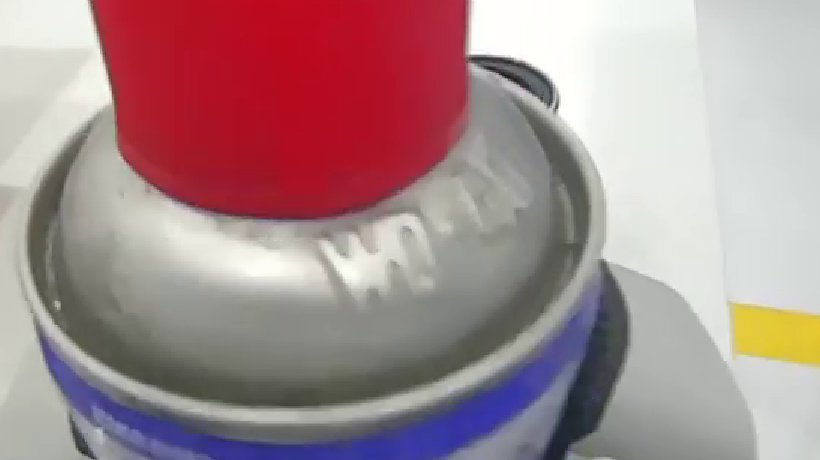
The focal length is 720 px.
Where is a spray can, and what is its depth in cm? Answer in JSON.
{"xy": [311, 279], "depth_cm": 6.4}
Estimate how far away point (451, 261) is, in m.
0.067
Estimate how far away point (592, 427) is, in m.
0.088
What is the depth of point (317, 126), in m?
0.060
